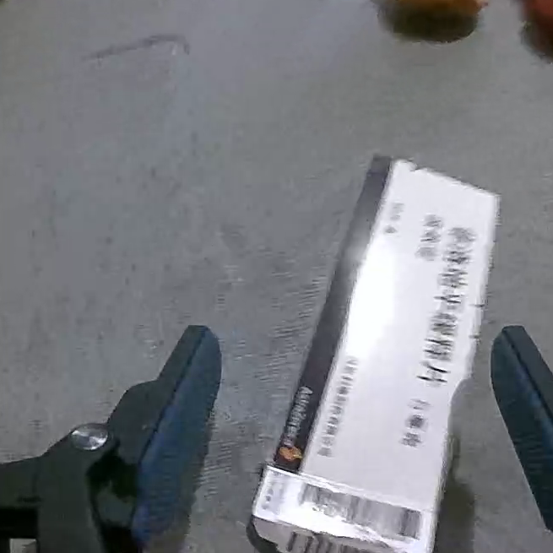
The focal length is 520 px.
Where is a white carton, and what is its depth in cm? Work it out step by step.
Location: (383, 371)
Edges: (310, 350), (459, 390)
Size in the image = √((459 − 310)² + (390 − 350)²) = 154 px
Actual size ≈ 4.5 cm
Distance from the camera = focal length × actual size ÷ size in the image = 520 × 4.5 ÷ 154 = 15.2 cm
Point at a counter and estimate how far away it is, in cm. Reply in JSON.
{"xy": [16, 172], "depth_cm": 16.6}
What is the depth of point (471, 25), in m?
0.236
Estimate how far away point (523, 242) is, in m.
0.177
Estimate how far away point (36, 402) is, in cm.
12.7
